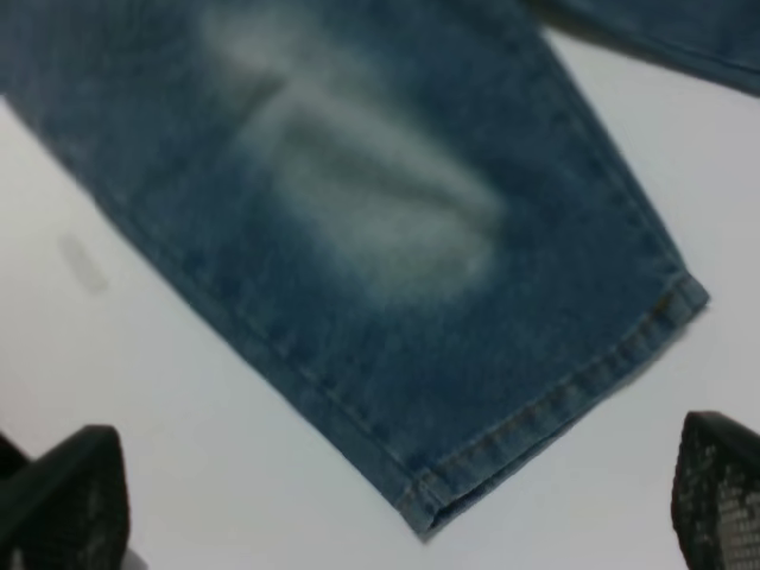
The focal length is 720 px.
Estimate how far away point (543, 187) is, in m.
0.37
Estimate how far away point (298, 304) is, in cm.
35.2
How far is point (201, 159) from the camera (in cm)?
35.7
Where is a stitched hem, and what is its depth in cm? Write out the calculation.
Location: (470, 472)
Edges: (406, 520), (704, 291)
Apparent size = √((704 - 406)² + (520 - 291)²) = 376 px
Physical size ≈ 18.9 cm
Distance from the camera = focal length × physical size / apparent size = 720 × 18.9 / 376 = 36.2 cm
